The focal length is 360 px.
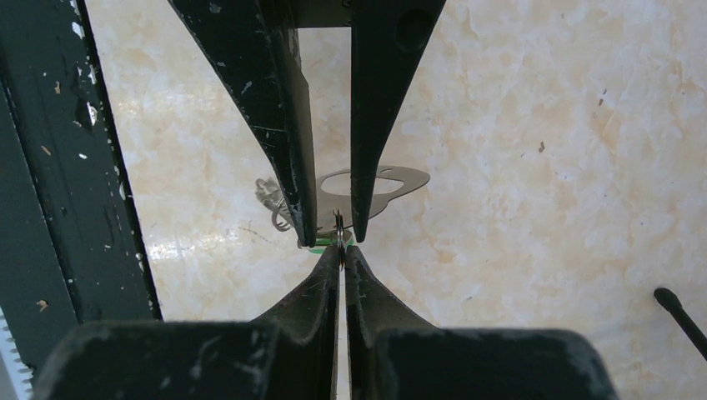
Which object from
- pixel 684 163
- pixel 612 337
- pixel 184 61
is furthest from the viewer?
pixel 612 337

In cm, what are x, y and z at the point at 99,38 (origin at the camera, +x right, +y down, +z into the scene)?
(-19.5, -12.6, 27.4)

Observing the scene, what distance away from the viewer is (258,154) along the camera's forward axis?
313 mm

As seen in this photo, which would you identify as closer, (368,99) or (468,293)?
(368,99)

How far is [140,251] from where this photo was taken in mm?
316

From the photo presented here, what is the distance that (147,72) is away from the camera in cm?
28.4

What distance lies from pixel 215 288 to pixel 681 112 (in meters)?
0.503

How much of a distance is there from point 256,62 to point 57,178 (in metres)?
0.301

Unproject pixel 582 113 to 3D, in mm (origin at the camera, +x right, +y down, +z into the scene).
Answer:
(226, -88, 354)

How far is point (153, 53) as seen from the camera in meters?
0.282

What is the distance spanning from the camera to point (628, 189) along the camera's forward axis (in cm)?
38.3

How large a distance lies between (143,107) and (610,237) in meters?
0.480

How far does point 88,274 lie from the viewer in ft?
1.019

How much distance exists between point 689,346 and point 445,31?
19.61 inches

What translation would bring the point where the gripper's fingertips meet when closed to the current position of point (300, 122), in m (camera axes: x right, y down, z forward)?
(-0.012, -0.045, -0.039)

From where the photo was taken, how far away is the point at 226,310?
0.341m

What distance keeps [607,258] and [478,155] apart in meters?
0.204

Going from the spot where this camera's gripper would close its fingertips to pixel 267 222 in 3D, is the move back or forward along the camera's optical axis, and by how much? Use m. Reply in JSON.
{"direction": "forward", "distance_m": 0.179}

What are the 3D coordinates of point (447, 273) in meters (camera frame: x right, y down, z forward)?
(0.096, 0.073, 0.371)

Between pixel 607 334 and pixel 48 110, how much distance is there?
60.5cm

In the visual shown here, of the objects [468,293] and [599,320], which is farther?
[599,320]

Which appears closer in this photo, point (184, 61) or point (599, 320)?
point (184, 61)

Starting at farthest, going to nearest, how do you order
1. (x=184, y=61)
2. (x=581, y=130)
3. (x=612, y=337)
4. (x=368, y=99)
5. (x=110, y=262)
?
(x=612, y=337), (x=581, y=130), (x=110, y=262), (x=184, y=61), (x=368, y=99)

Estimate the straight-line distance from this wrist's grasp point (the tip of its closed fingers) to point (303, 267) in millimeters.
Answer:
204

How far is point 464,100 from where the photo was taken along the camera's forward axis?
0.331m

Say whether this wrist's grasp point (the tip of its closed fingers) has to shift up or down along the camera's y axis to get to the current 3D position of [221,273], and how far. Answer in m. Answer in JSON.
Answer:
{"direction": "down", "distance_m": 0.045}

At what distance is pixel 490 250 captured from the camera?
37.3 cm
